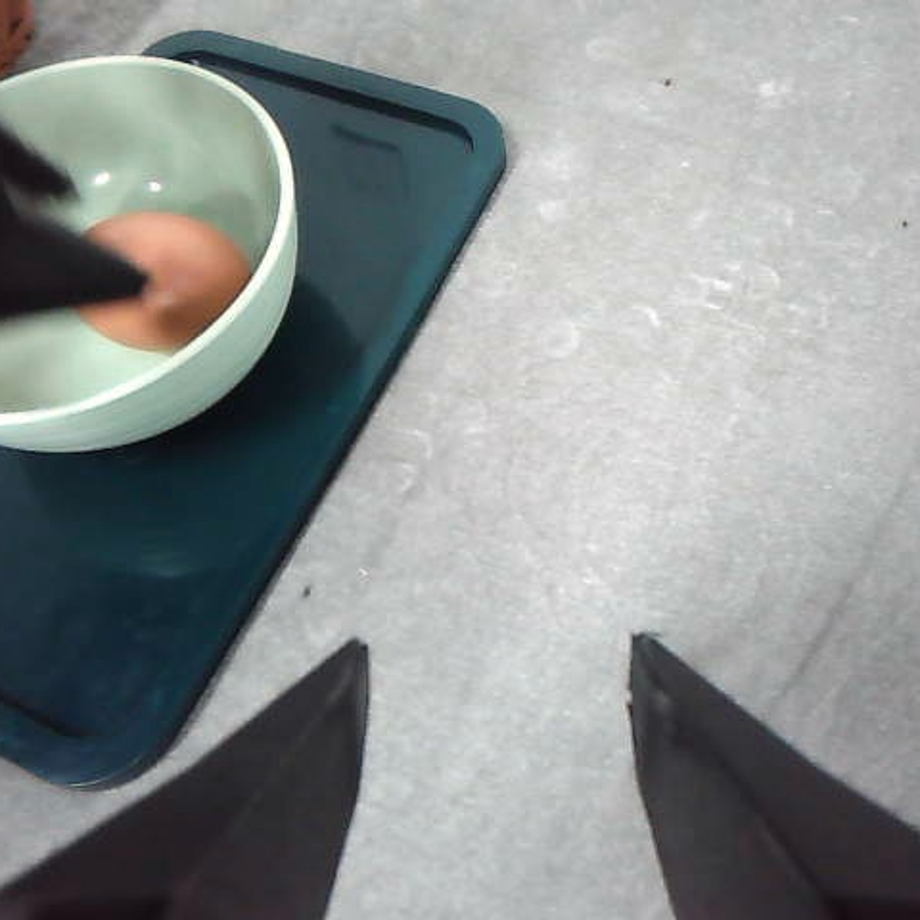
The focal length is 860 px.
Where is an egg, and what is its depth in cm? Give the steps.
Pixel: (196, 267)
Opposite edges: (159, 349), (172, 213)
Span in the image = sqrt((172 - 159)^2 + (349 - 213)^2) = 137 px
Real span: about 4.1 cm
Distance from the camera = focal length * real span / span in the image = 860 * 4.1 / 137 = 25.7 cm
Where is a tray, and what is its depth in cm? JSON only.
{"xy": [60, 598], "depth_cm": 25.8}
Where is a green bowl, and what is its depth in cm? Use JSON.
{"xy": [148, 135], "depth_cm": 28.8}
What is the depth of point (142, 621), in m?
0.253
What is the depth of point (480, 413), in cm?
28.2
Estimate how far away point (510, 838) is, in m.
0.225
